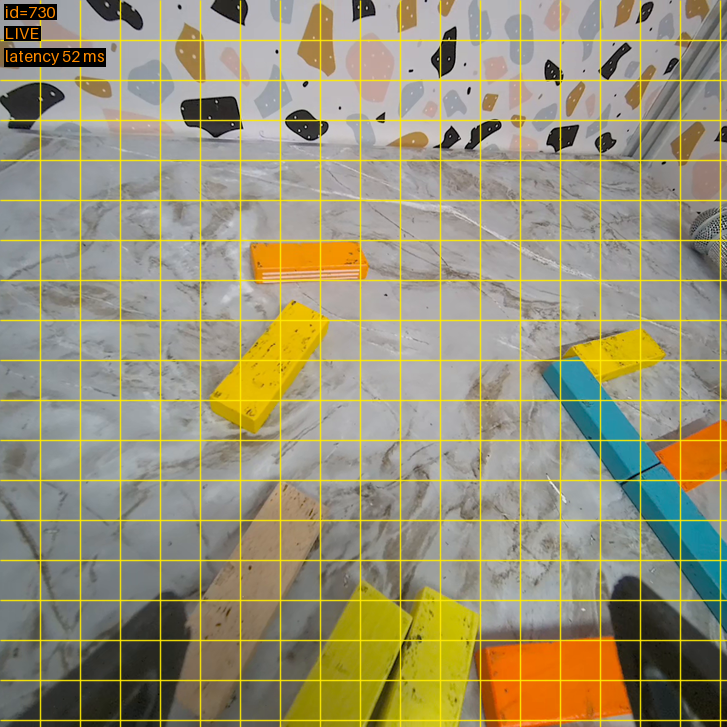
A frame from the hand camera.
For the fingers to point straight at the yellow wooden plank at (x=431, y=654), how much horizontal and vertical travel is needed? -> 2.1 centimeters to the right and 9.4 centimeters down
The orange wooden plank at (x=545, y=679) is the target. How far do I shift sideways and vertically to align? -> 7.4 centimeters to the right and 11.0 centimeters down
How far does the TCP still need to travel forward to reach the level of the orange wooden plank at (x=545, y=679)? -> about 4.5 centimeters
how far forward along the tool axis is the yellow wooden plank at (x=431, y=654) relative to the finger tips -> about 4.6 centimeters
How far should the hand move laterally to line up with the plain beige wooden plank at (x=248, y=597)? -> 5.8 centimeters to the left
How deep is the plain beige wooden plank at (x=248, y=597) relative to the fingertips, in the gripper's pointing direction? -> about 5.5 centimeters
